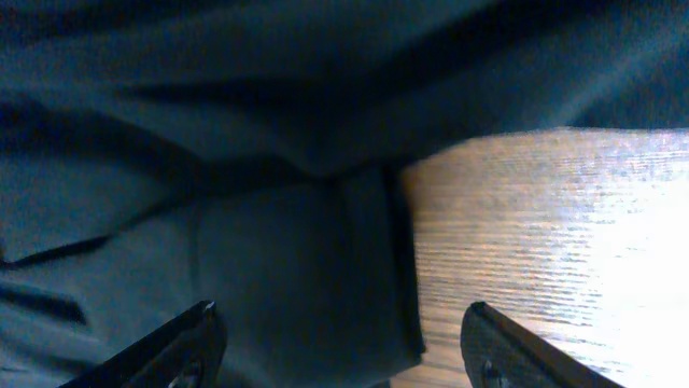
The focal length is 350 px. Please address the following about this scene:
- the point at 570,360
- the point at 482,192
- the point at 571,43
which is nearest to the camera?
the point at 570,360

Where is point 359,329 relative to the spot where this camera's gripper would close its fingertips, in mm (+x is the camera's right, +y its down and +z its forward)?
(7, 14, 31)

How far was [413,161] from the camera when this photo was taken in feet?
0.382

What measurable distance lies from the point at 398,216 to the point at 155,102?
10.3 cm

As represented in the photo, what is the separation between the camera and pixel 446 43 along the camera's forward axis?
0.099m

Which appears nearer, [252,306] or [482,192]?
[482,192]

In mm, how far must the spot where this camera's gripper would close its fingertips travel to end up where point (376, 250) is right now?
33

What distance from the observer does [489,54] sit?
0.311 ft

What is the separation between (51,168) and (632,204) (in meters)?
0.225

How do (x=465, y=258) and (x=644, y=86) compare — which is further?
(x=465, y=258)

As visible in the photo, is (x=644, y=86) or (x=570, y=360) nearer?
(x=570, y=360)

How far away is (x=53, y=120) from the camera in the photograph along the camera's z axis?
0.508ft

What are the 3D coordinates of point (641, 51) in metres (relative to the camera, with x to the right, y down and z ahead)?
(0.071, -0.033, 0.082)

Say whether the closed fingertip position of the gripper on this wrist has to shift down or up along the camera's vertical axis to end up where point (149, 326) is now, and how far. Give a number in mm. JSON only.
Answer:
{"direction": "down", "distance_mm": 26}

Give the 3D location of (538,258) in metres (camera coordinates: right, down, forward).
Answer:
(0.064, 0.021, 0.112)

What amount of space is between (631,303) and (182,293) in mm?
160

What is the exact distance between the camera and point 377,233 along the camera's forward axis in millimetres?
121

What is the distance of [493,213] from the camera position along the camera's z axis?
112 millimetres

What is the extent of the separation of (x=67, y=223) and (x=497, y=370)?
0.613 ft

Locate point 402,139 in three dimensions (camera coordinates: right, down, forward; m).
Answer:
(0.020, -0.017, 0.114)

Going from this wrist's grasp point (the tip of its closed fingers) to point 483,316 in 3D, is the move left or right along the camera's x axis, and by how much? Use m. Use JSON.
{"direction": "right", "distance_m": 0.034}

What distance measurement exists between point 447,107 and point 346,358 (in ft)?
0.309

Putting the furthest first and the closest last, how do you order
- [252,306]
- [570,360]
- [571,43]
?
[252,306] > [571,43] > [570,360]

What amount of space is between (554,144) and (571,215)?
2.2cm

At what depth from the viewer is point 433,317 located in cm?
13.2

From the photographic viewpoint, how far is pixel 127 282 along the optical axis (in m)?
0.157

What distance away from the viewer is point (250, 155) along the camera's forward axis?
0.132 m
